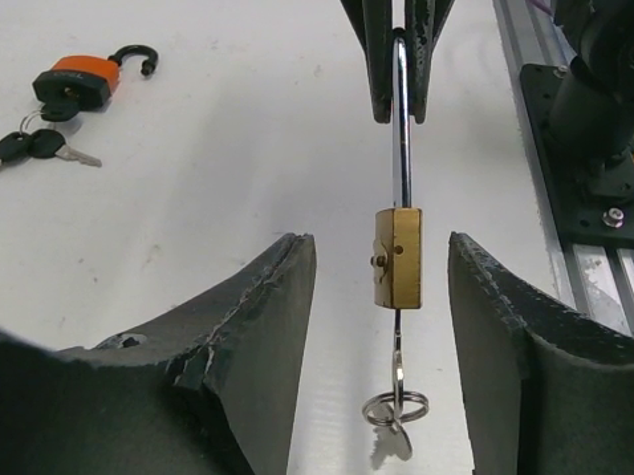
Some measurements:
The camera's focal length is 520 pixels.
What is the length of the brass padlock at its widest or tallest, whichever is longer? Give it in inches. 1.0
